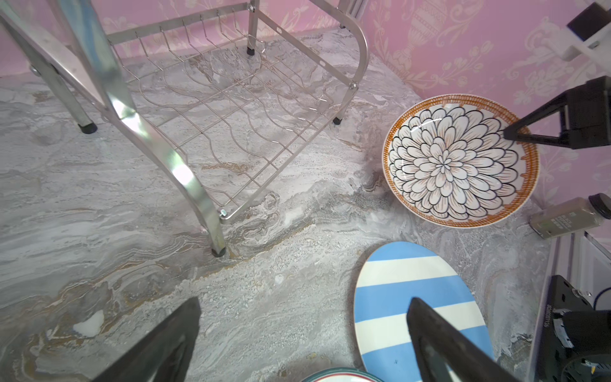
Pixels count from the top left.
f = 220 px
If this photo were printed on thin paper and viewed from the front, which side would the blue-and-white striped plate at pixel [404, 272] be on, right or left?
right
Is the part of the blue-and-white striped plate at pixel [404, 272] lost if only the right half of the frame is kept?
no
Gust hitting the cream plate at pixel [463, 175] on its outward-facing side: would it move left or right in the photo?
left
